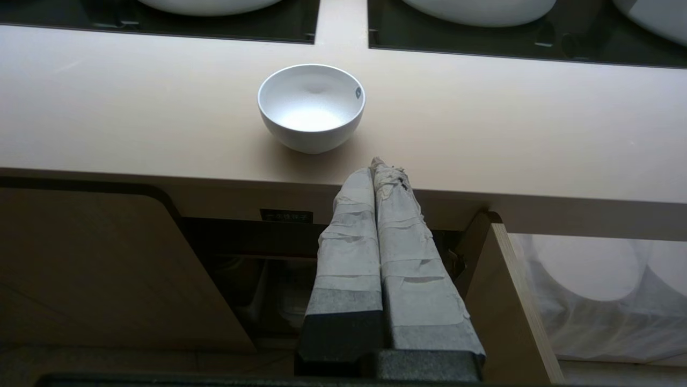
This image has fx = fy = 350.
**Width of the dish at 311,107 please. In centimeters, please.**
~11.5cm

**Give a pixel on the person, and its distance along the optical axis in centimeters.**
Can't see any person

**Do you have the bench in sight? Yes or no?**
Yes

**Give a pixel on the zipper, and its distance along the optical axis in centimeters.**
Not in frame

